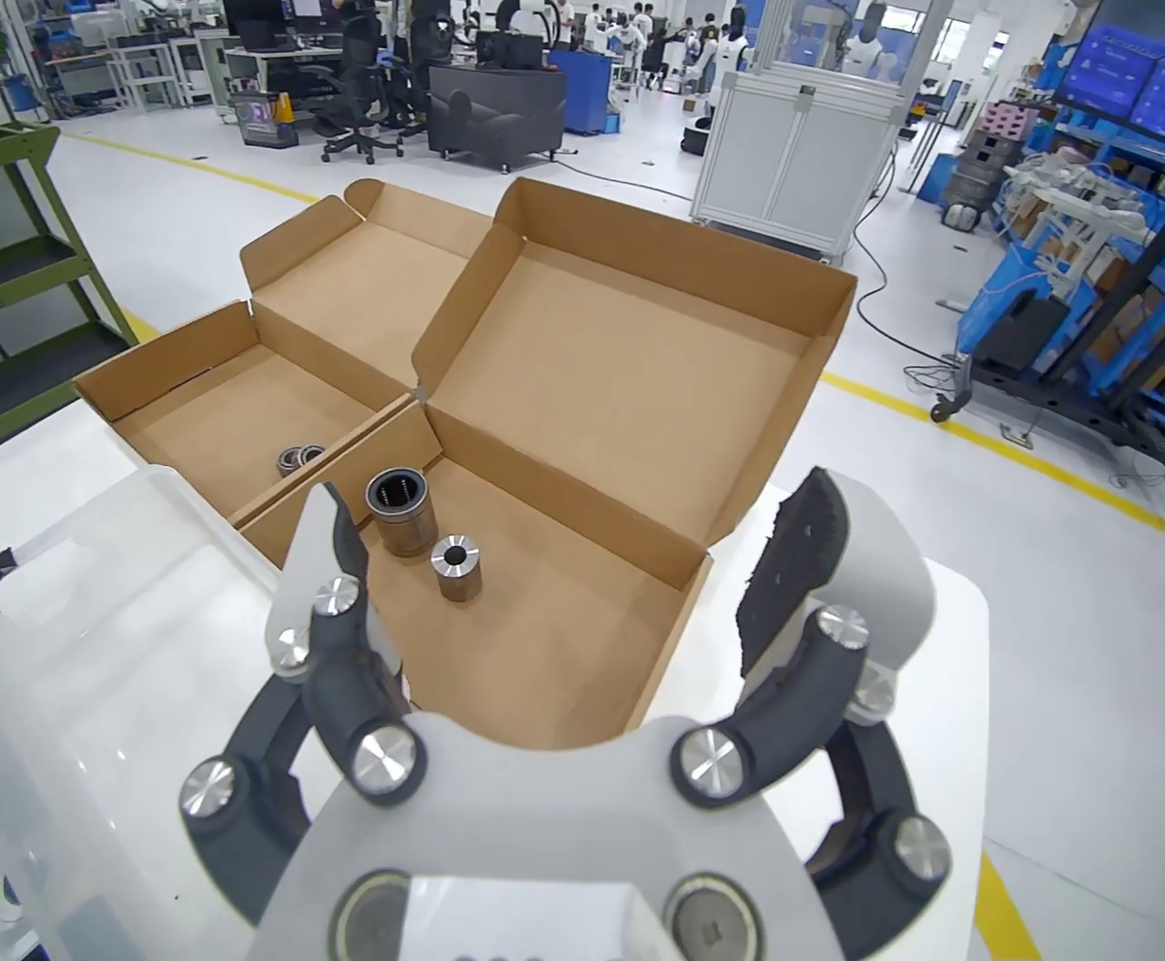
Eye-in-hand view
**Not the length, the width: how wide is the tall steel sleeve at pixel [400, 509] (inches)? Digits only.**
1.8

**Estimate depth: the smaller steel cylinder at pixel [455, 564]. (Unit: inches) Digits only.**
14.5

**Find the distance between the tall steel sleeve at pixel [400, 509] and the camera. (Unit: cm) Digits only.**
35.2

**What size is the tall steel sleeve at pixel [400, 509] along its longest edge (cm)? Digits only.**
8.2

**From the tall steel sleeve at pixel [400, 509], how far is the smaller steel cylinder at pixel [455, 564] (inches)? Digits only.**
2.6

